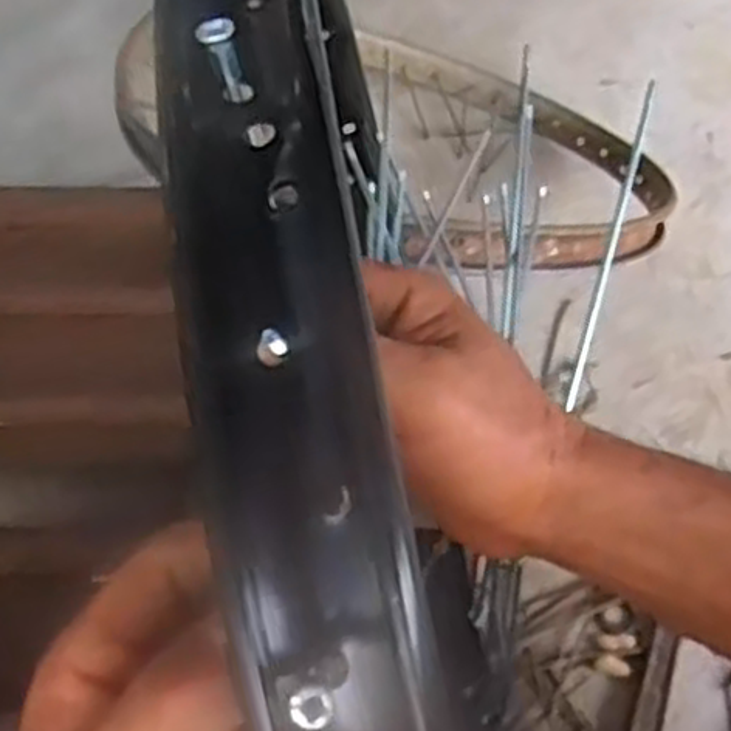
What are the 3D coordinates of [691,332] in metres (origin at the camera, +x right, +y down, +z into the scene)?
(0.351, -0.035, 1.178)

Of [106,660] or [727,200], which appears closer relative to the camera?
[106,660]

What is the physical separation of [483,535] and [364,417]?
0.13 metres

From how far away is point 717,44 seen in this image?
4.427 feet

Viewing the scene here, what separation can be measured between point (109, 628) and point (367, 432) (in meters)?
0.09

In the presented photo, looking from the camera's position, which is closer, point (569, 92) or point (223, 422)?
point (223, 422)

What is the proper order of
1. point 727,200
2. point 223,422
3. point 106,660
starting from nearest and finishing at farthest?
point 223,422
point 106,660
point 727,200

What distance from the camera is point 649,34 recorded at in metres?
1.35

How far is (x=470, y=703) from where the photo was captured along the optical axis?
662 mm

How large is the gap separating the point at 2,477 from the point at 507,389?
260mm

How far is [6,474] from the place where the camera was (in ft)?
1.67

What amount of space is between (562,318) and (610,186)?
0.603ft

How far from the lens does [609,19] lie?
137.6 cm

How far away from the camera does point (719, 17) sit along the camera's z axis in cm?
137.9

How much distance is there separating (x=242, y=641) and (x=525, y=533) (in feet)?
0.45

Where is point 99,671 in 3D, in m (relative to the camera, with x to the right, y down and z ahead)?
(-0.065, 0.075, 0.291)

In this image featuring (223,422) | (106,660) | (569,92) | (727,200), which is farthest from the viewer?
(569,92)

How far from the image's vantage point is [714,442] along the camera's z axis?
3.427 ft

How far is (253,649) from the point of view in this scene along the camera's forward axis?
259 millimetres

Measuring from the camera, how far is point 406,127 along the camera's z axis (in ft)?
4.17

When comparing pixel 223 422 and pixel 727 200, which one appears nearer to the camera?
pixel 223 422

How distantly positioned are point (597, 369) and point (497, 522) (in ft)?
2.33

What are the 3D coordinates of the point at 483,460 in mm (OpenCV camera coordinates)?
(37, 30, 350)
